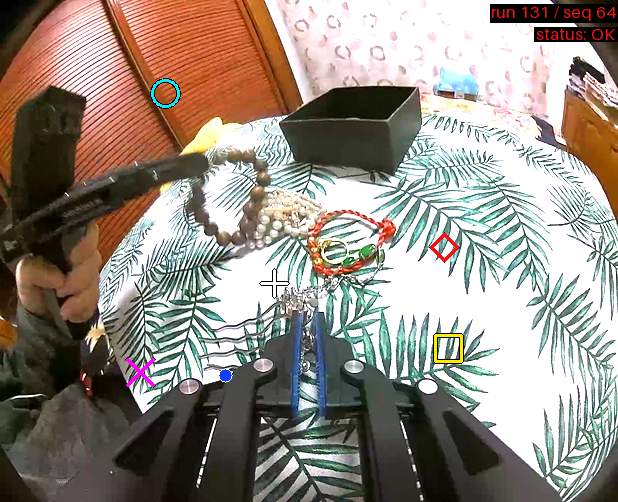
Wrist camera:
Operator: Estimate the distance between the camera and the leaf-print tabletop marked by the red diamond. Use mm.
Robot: 148
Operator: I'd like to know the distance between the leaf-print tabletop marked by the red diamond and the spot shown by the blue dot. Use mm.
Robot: 176
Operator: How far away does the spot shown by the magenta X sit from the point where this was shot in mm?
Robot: 162
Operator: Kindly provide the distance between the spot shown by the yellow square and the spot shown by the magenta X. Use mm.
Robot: 245
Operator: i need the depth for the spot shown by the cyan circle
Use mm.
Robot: 677
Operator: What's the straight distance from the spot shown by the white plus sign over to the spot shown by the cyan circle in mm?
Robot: 1038
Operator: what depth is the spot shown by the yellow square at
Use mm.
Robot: 110
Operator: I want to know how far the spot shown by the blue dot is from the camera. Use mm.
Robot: 143
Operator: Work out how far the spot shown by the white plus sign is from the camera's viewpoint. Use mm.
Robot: 177
